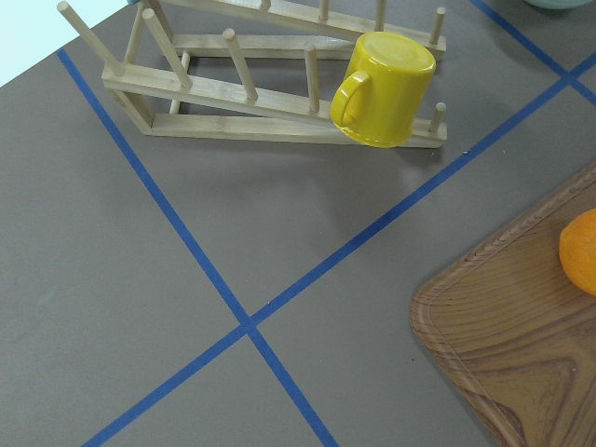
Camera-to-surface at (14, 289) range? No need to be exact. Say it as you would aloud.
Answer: four hundred twenty millimetres
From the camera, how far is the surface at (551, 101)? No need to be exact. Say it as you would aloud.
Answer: four hundred thirty-one millimetres
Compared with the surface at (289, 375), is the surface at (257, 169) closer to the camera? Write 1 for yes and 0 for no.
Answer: 0
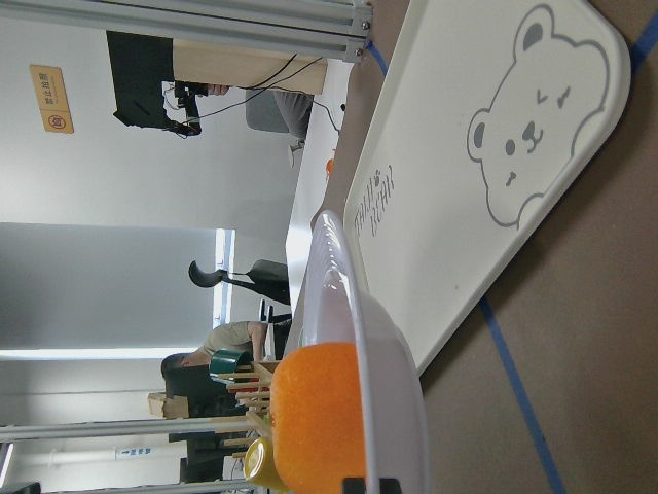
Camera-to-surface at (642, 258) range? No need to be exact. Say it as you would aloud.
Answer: two hundred three millimetres
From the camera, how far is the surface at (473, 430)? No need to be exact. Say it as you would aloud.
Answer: three hundred twenty-eight millimetres
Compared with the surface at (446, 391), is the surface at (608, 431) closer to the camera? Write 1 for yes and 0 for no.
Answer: 1
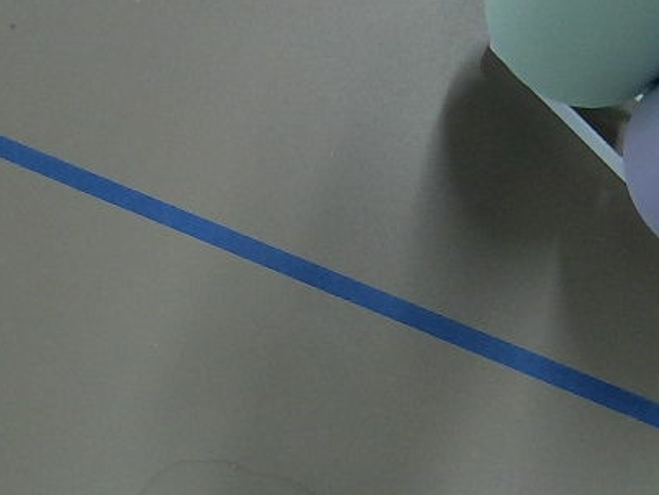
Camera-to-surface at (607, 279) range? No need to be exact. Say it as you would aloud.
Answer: three hundred twenty-nine millimetres
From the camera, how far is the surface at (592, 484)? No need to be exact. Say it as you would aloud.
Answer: three hundred eighteen millimetres
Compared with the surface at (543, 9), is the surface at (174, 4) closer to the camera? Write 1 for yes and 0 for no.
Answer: 0
